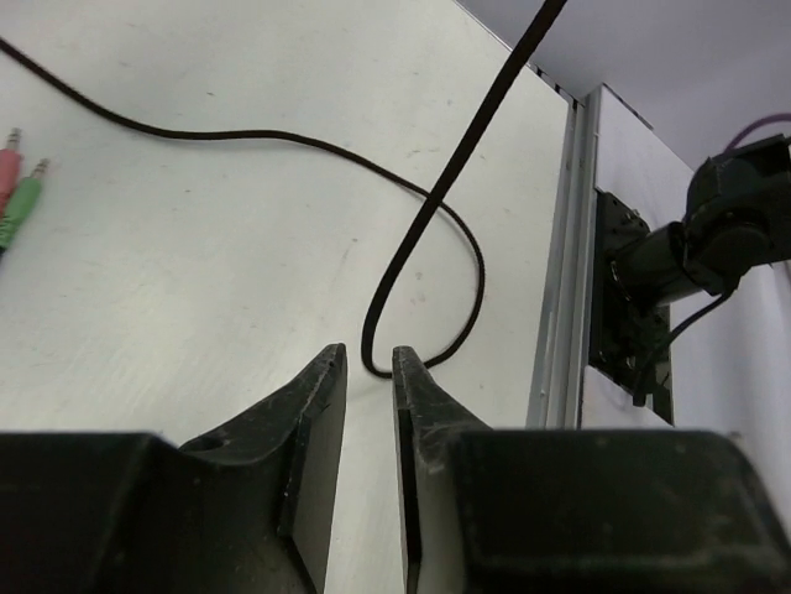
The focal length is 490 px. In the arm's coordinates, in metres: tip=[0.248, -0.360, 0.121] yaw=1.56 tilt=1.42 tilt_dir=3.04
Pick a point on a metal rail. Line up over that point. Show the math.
Metal rail: at (562, 285)
Where the gripper would land: (263, 430)
Offset right in the picture ~ 0.235 m
Offset up in the picture ~ 0.151 m
Picture right, in the arm's axes = (cos(yaw), sin(yaw)) = (cos(1.56), sin(1.56)) = (0.011, 1.000)
Picture up, in the arm's axes = (-sin(yaw), cos(yaw)) = (-1.000, 0.011)
Move = offset right * picture right + offset up * picture up = 0.235 * (0.011, 1.000) + 0.151 * (-1.000, 0.011) = (-0.148, 0.237) m
Goal = tip + move = (0.248, -0.360) + (-0.148, 0.237) = (0.100, -0.123) m
Distance to move = sqrt((-0.148)**2 + 0.237**2) = 0.279 m
Lined up before the move (within 0.02 m)? 0.279 >= 0.02, so no
